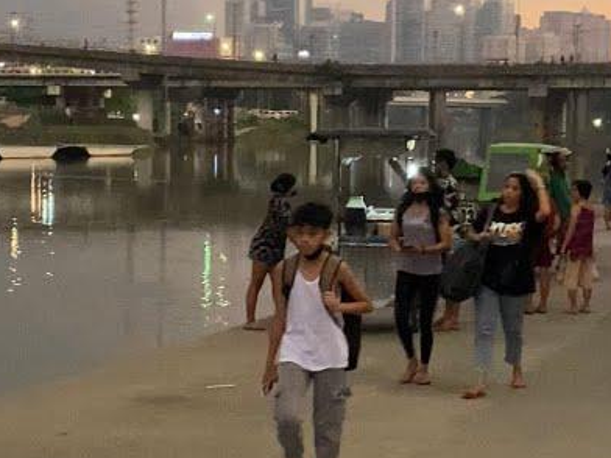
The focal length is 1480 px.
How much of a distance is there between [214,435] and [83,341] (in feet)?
22.2

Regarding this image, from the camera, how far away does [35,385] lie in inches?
504

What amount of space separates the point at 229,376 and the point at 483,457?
3769 mm

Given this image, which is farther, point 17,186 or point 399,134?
point 17,186

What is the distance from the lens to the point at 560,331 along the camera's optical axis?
1398cm

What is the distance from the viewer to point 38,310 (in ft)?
60.1

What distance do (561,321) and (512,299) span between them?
14.1 ft

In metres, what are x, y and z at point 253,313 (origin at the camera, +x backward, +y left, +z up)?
(-14.81, 0.52, -0.85)

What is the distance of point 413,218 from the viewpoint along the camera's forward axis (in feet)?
35.6

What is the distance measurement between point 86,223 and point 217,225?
302 centimetres

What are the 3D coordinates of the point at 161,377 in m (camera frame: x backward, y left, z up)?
(-12.02, 1.17, -1.21)

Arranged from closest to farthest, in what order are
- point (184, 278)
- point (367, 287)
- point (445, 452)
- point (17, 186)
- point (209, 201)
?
point (445, 452) < point (367, 287) < point (184, 278) < point (209, 201) < point (17, 186)

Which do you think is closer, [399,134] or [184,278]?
[399,134]

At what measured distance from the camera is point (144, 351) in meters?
14.7

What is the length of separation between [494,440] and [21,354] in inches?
282

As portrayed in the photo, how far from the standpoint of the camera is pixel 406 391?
10.8 meters

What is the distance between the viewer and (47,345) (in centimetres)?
1561

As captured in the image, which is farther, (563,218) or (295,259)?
(563,218)

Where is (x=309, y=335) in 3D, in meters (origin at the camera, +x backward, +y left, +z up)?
(-7.18, -0.02, -0.52)

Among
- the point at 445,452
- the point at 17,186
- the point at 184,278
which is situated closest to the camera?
the point at 445,452

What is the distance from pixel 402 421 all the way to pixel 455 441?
0.75 metres

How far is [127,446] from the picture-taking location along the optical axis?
29.7 feet

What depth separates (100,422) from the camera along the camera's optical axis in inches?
392
